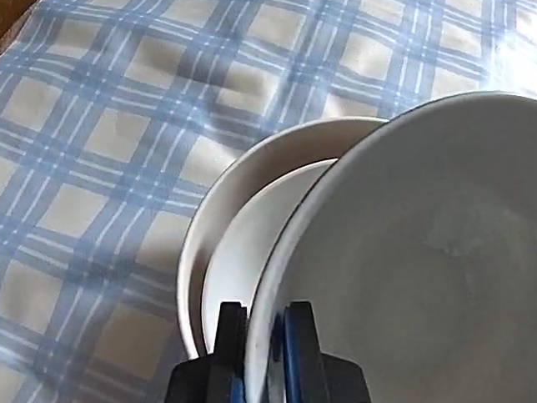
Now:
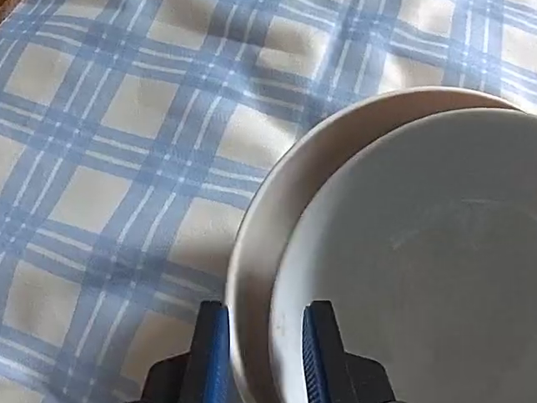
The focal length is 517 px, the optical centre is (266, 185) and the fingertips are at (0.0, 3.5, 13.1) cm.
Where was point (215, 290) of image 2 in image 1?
[172, 288]
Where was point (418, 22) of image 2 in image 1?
[357, 67]
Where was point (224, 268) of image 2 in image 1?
[177, 268]
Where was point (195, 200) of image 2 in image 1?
[160, 213]
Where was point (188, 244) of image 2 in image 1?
[152, 248]
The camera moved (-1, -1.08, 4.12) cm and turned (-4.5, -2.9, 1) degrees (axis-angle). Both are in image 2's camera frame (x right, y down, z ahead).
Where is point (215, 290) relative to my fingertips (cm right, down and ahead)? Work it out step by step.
In image 1: (172, 288)
Lens distortion: small
Corrected for the turn = (172, 288) rotated by (4.5, 2.9, -1) degrees = (201, 247)
Parallax in y = 247 - 290 = -43 px
Pixels from centre = 247 - 185 = 62 px
Depth = (focal length · move down - pixels from centre · move ahead) / parallax = (517 · (-1.08) - 62 · 4.12) / (-43) = (-558.36 - 255.44) / (-43) = -813.8 / (-43) = 18.9 cm
Right of the camera = (x - centre x) · depth / focal length = (215 - 266) · 18.9 / 517 = -1.9 cm
Down from the camera = (y - centre y) · depth / focal length = (290 - 185) · 18.9 / 517 = 3.8 cm
From the fingertips = (right, down, depth) - fingertips = (-1.9, 3.8, 18.9) - (0.0, 3.5, 13.1) = (-1.9, 0.3, 5.8) cm
Would closing now pinch that exact spot? no
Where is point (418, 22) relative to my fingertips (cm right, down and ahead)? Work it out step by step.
In image 1: (357, 67)
Lens distortion: too large to triangulate
Depth ≈ 24.5 cm
Right of the camera ≈ 7.7 cm
Down from the camera ≈ -8.3 cm
From the fingertips = (right, down, depth) - fingertips = (7.7, -8.3, 24.5) - (0.0, 3.5, 13.1) = (7.7, -11.8, 11.4) cm
Would closing now pinch that exact spot? no
